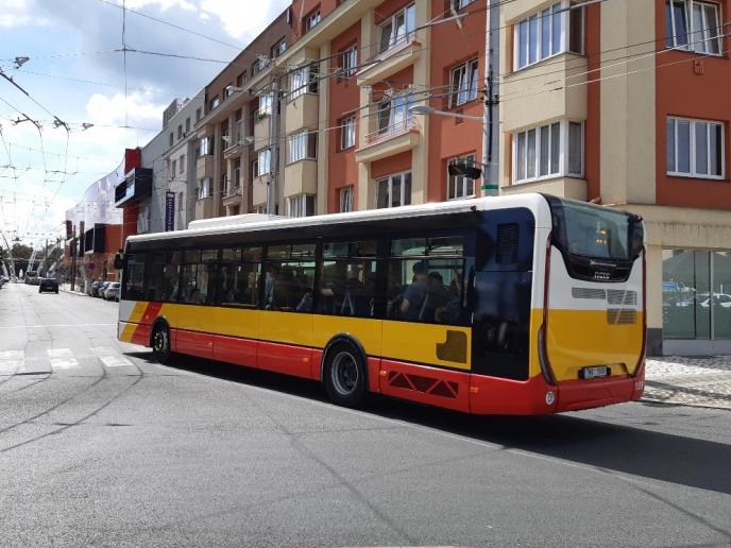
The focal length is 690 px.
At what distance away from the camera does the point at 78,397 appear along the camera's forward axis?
9.77m

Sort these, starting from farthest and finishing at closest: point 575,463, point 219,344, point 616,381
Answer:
point 219,344 > point 616,381 > point 575,463

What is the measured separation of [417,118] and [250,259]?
12.6 metres

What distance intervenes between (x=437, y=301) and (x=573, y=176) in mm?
9907

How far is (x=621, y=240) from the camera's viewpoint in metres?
8.36

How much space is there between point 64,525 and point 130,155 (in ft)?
241

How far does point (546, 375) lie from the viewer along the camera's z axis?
7.23 metres

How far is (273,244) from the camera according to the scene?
36.9 ft

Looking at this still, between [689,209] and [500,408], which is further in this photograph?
[689,209]

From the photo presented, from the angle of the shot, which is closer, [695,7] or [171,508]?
[171,508]

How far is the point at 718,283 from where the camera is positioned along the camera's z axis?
17495 millimetres

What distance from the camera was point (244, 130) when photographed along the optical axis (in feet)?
131

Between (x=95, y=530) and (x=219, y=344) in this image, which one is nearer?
(x=95, y=530)

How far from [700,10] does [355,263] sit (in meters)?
13.6

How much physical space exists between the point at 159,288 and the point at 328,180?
15558 millimetres

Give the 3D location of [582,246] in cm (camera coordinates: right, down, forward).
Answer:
(243, -30, 779)

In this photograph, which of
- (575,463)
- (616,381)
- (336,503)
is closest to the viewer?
(336,503)

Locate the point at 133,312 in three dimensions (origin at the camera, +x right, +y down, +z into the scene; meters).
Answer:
(-5.15, 0.86, 15.37)

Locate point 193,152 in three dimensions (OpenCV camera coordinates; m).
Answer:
(-12.60, -8.94, 50.67)

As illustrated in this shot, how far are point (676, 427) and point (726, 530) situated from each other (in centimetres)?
431

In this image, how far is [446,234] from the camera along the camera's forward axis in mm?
8325

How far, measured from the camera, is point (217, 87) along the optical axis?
149 ft

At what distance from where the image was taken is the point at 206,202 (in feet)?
152
